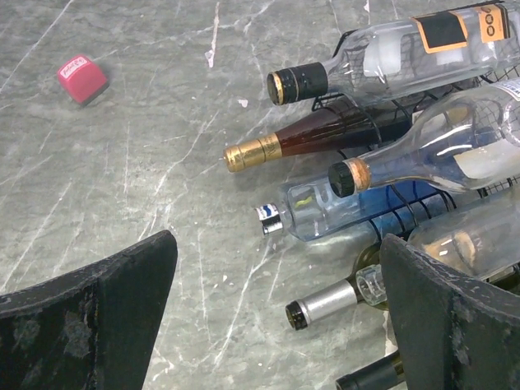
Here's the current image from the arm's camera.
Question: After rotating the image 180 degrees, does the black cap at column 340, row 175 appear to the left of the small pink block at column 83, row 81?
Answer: yes

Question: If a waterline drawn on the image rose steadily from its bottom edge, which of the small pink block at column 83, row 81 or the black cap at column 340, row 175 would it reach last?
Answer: the small pink block

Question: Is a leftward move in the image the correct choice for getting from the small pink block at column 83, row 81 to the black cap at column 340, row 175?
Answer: no

